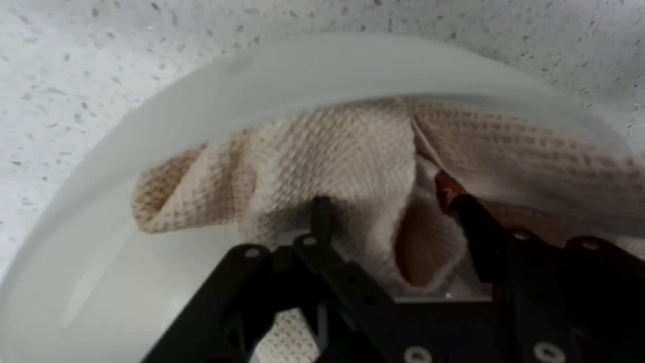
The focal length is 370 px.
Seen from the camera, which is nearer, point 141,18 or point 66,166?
point 141,18

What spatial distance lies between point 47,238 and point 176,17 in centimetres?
13.2

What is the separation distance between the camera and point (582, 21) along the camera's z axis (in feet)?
0.541

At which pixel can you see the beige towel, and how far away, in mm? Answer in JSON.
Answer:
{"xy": [333, 162], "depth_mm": 152}

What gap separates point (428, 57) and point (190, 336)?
135mm

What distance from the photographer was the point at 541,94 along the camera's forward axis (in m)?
0.187

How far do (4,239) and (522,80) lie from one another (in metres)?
0.267

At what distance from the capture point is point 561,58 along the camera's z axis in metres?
0.177

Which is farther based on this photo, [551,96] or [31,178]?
[551,96]

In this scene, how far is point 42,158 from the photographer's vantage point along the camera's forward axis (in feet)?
0.512

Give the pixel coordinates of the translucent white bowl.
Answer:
[101,282]

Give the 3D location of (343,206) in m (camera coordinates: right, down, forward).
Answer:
(0.007, 0.013, 0.157)

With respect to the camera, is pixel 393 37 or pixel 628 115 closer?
pixel 393 37

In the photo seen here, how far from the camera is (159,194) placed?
0.155 m

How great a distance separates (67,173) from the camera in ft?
0.538

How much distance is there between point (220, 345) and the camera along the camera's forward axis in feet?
0.264

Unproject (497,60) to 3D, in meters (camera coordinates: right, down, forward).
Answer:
(0.079, -0.054, 0.169)

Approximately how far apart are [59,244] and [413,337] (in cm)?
18.8

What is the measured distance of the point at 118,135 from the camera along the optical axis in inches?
6.08
